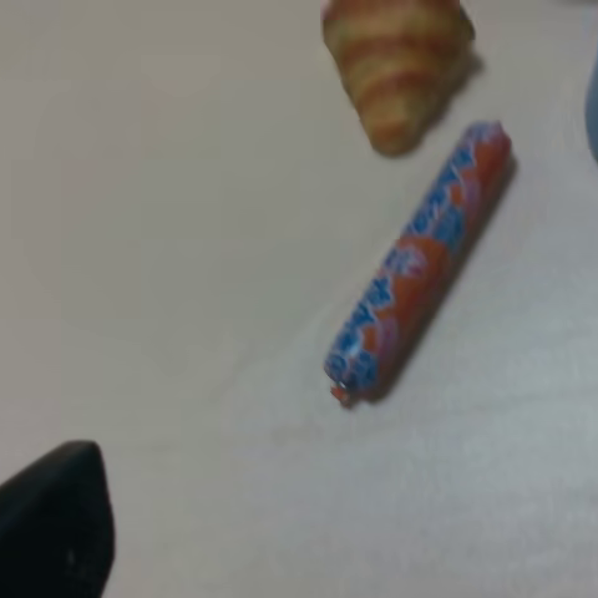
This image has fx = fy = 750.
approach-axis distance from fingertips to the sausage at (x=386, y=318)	220 mm
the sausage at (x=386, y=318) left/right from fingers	left by 2 mm
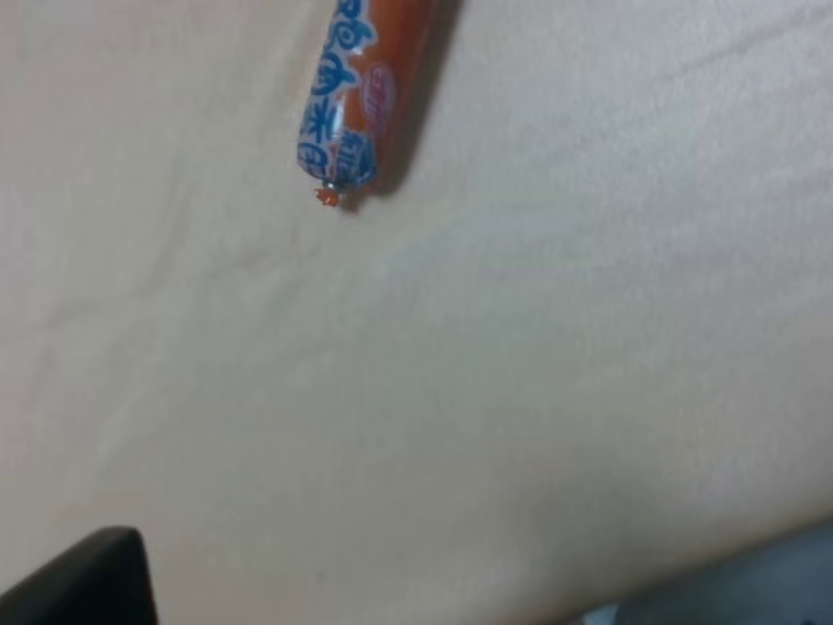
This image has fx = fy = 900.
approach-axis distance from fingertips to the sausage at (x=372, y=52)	179 mm
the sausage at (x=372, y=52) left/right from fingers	left by 35 mm
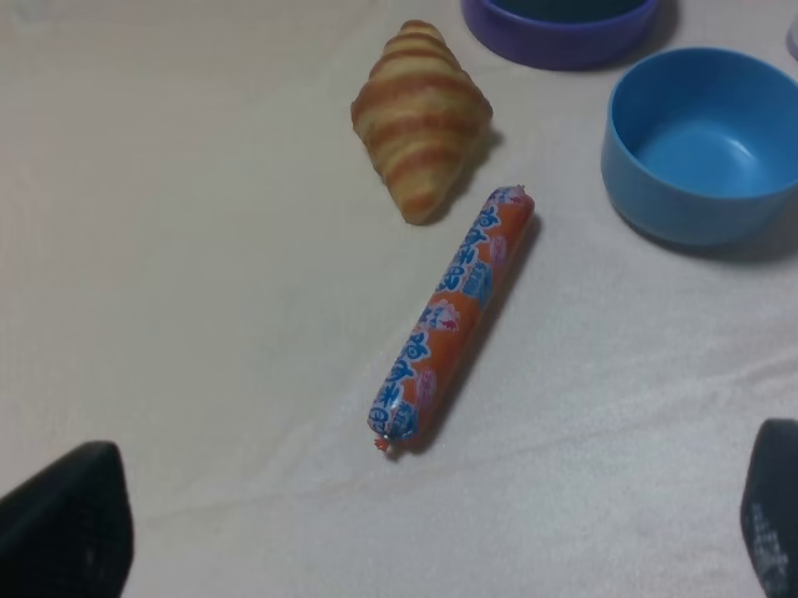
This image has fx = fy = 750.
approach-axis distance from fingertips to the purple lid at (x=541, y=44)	422 mm
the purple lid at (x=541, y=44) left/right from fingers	right by 88 mm
